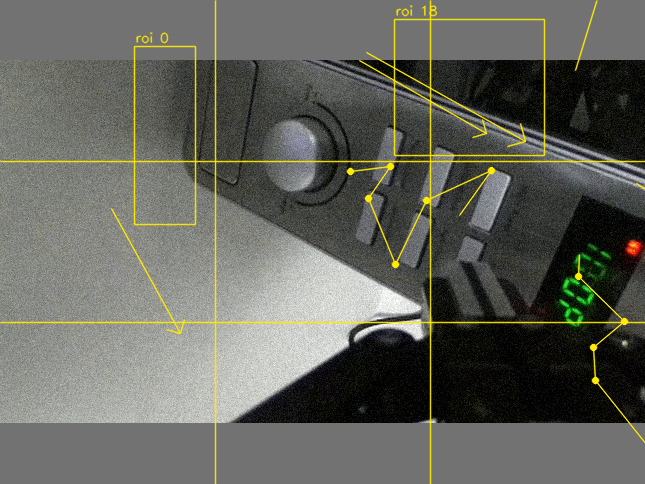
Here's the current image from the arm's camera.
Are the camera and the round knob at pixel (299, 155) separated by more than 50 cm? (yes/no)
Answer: No
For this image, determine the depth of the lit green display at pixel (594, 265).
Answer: About 19.3 cm
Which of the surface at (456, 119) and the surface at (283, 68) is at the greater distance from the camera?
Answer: The surface at (283, 68)
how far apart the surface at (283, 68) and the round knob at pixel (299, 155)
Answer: About 4.1 cm
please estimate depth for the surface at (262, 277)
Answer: About 46.8 cm
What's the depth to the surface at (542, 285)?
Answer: About 20.7 cm
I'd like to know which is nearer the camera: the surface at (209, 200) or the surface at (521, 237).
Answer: The surface at (521, 237)
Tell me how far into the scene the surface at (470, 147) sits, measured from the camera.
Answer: About 21.1 cm
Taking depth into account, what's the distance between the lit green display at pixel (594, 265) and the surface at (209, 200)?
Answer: About 24.8 cm
